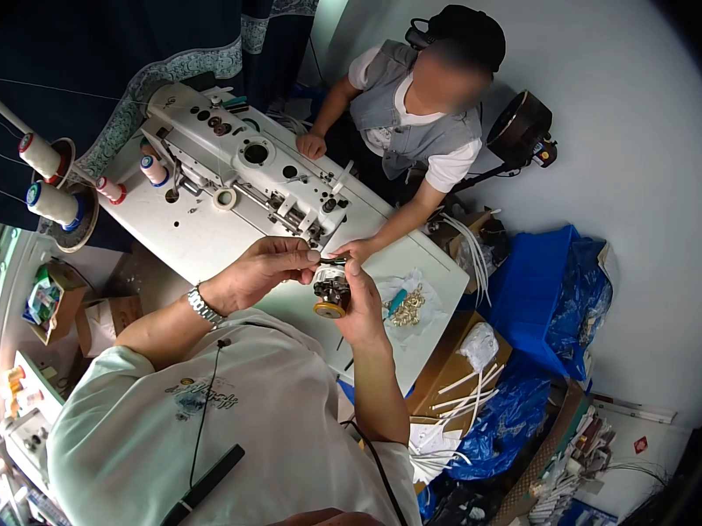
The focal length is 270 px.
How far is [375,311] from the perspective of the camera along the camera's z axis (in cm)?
35.6

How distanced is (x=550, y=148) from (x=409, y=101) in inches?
25.61

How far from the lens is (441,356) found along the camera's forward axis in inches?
41.99

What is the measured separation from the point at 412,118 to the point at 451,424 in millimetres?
1244

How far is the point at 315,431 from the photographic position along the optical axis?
0.914ft

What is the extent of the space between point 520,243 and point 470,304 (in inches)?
21.90

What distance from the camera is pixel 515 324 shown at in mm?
1186

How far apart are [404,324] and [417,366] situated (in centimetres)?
14.7

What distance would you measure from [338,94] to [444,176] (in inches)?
16.17

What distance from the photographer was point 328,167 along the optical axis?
2.486 ft

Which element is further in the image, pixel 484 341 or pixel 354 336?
pixel 484 341

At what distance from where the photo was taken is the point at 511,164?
959mm

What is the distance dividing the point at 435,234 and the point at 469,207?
0.477 metres

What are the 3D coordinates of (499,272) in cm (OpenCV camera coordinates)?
(92.6, 5.5, 149.9)

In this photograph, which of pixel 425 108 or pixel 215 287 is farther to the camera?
pixel 425 108

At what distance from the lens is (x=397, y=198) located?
102.7 centimetres

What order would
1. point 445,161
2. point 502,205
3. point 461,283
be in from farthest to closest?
point 502,205 → point 461,283 → point 445,161

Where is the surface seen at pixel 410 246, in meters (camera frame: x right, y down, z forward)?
(0.188, -0.052, 0.845)

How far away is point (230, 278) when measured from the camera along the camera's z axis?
30.3cm

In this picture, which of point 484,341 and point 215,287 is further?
point 484,341

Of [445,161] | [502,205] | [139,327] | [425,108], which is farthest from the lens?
[502,205]

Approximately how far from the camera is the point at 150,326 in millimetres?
292

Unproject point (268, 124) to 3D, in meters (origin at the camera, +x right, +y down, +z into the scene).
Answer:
(-0.243, -0.423, 0.712)
